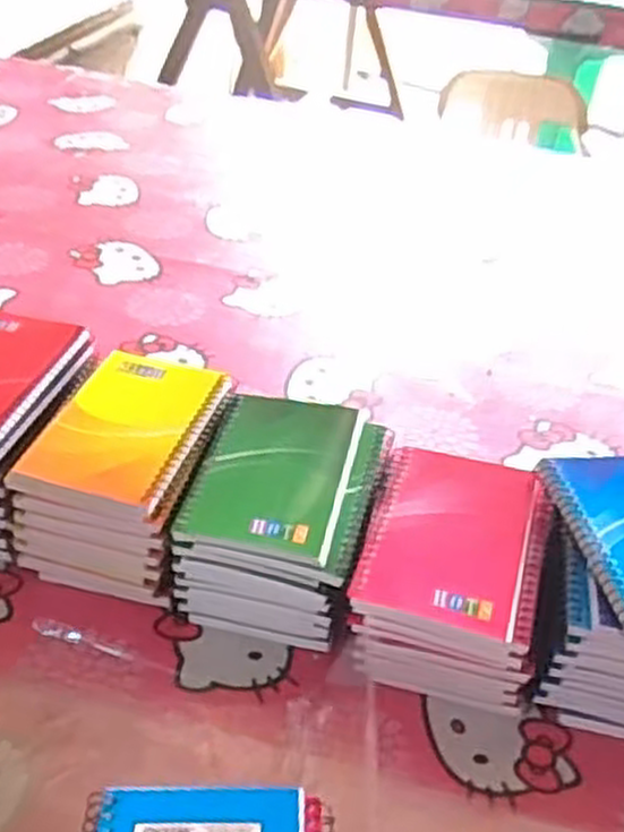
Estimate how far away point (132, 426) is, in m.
0.523
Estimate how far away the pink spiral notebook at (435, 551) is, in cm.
49.2
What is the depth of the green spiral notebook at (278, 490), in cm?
52.0
